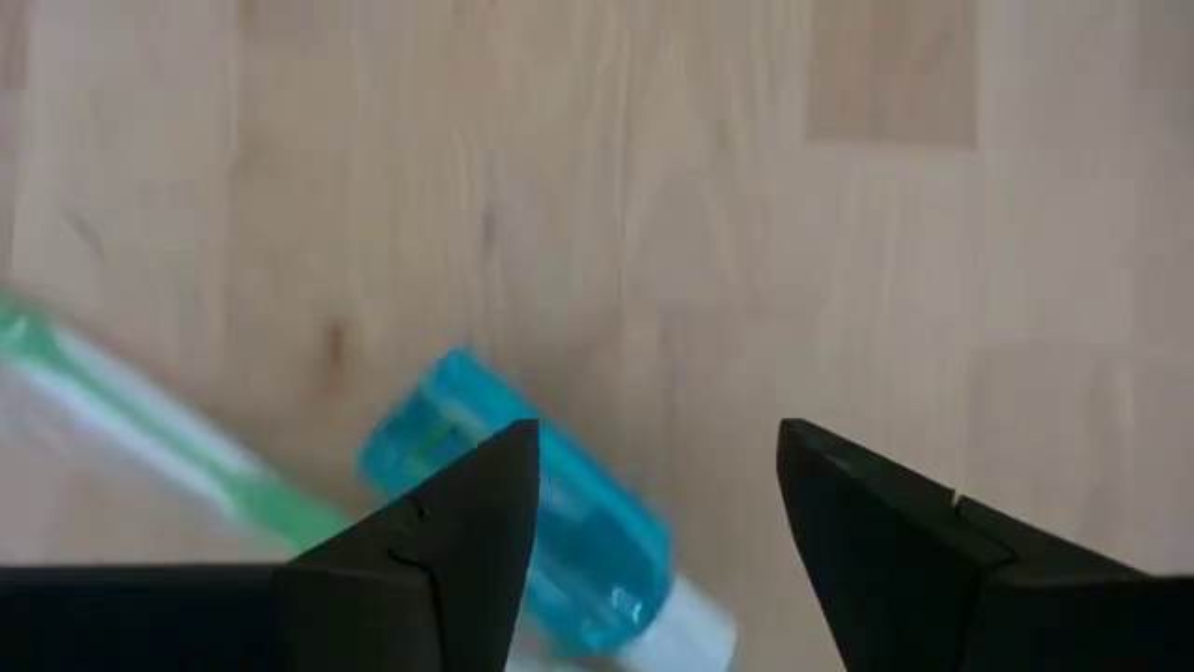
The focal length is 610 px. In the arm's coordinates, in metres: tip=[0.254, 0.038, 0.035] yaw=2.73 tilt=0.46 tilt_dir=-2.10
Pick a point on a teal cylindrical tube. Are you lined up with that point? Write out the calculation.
Teal cylindrical tube: pixel (594, 540)
Going straight down, the gripper lands at: (633, 429)
Gap right in the image ≈ -0.011 m
Gap up in the image ≈ -0.023 m
Image right, in the arm's axes = (cos(yaw), sin(yaw)) = (cos(2.73), sin(2.73)) = (-0.916, 0.400)
Image up, in the arm's axes = (-sin(yaw), cos(yaw)) = (-0.400, -0.916)
Move = gap right × image right + gap up × image up = -0.011 × (-0.916, 0.400) + (-0.023) × (-0.400, -0.916) = (0.019, 0.017) m
New position = tip + move = (0.254, 0.038) + (0.019, 0.017) = (0.273, 0.055) m
Length of the move = √(0.019² + 0.017²) = 0.025 m
Lined up (within 0.02 m)? 0.025 ≥ 0.02, so no
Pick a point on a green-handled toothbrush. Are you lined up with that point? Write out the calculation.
Green-handled toothbrush: pixel (168, 439)
Going straight down, the gripper lands at: (633, 429)
Gap right in the image ≈ -0.107 m
Gap up in the image ≈ -0.002 m
Image right, in the arm's axes = (cos(yaw), sin(yaw)) = (cos(2.73), sin(2.73)) = (-0.916, 0.400)
Image up, in the arm's axes = (-sin(yaw), cos(yaw)) = (-0.400, -0.916)
Move = gap right × image right + gap up × image up = -0.107 × (-0.916, 0.400) + (-0.002) × (-0.400, -0.916) = (0.099, -0.041) m
New position = tip + move = (0.254, 0.038) + (0.099, -0.041) = (0.353, -0.003) m
Length of the move = √(0.099² + (-0.041)²) = 0.107 m
Lined up (within 0.02 m)? 0.107 ≥ 0.02, so no
